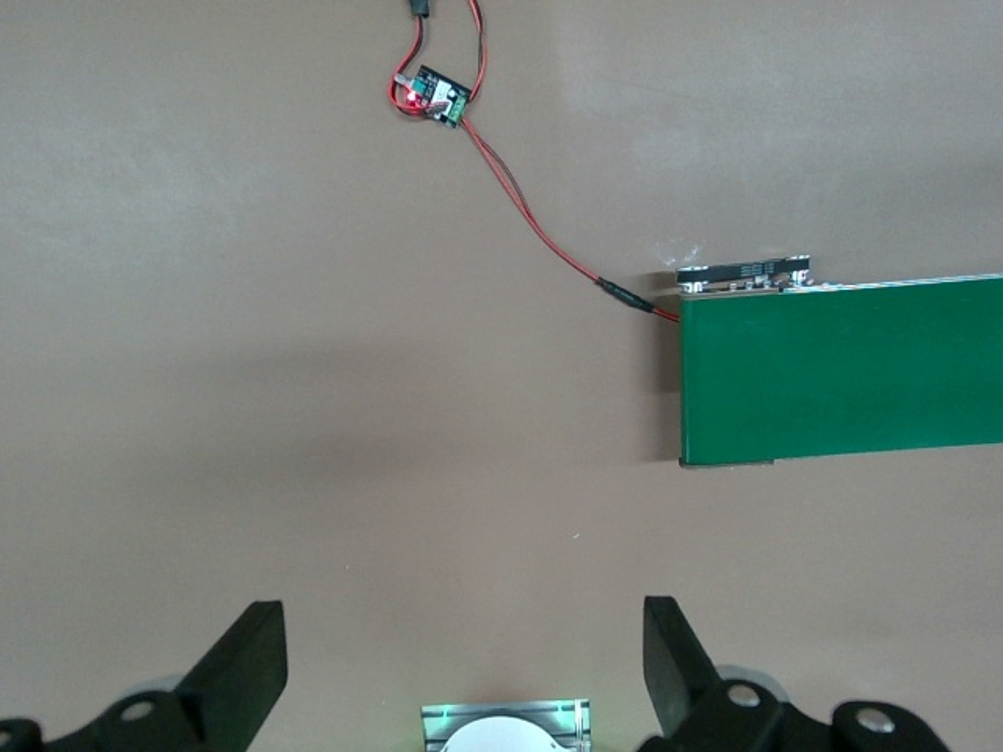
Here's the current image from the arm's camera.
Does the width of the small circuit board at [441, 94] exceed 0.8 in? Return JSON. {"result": true}
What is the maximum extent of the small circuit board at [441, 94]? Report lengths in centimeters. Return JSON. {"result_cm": 5.3}
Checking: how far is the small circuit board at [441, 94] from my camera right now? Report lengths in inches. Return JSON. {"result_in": 20.7}
